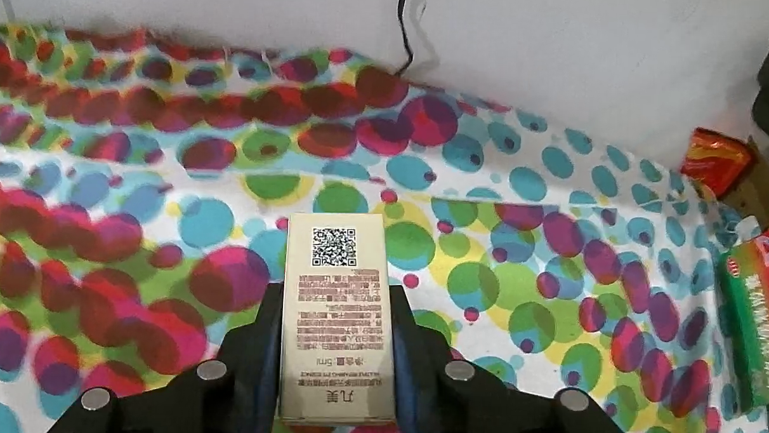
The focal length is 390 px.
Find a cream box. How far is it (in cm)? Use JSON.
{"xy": [336, 315], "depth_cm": 10.3}
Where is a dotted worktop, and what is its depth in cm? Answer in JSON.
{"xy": [525, 274], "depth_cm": 17.0}
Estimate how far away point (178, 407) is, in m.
0.06
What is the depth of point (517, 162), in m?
0.21
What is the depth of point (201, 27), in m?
0.24
